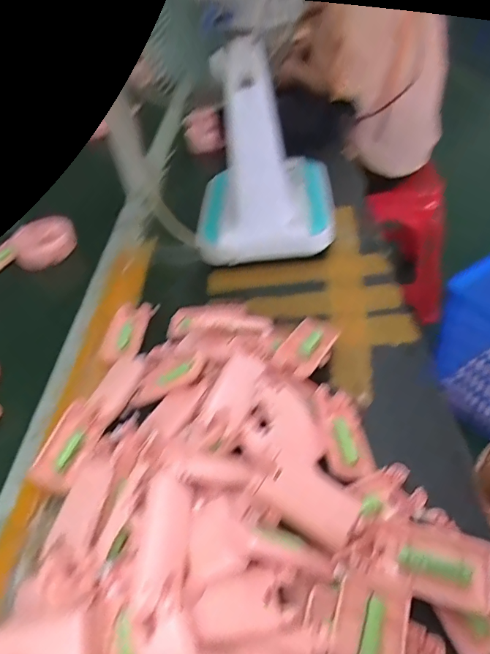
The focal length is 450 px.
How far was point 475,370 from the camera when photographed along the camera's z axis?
41.48 inches

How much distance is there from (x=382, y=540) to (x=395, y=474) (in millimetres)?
68

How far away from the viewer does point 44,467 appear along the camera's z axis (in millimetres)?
439

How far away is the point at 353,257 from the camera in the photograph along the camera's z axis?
0.63 meters

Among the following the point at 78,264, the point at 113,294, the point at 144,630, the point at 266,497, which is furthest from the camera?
the point at 78,264

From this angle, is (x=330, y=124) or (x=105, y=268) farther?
(x=330, y=124)

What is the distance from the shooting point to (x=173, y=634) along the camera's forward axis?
295 mm

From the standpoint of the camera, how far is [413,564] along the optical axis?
1.092 ft

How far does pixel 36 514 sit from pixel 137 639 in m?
0.17

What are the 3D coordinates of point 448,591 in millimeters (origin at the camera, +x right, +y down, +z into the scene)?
(143, 186, 318)

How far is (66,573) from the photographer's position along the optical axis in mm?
340

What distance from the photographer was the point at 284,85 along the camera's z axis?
102.9cm

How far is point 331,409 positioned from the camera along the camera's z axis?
1.507 feet

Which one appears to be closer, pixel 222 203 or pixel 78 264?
pixel 222 203

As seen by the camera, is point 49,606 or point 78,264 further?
point 78,264

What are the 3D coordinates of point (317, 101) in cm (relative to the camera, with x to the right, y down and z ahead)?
(15.7, -49.3, 99.0)

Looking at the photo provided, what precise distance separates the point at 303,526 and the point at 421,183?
2.985 feet

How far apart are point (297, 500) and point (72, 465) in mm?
229

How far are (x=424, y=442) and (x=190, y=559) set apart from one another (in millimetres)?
385

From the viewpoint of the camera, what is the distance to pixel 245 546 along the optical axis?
1.024 ft

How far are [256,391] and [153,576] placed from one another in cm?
17.8

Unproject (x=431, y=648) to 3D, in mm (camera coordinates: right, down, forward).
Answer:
(128, 220, 310)

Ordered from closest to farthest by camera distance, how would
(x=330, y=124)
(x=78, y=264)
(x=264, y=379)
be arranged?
(x=264, y=379) < (x=78, y=264) < (x=330, y=124)
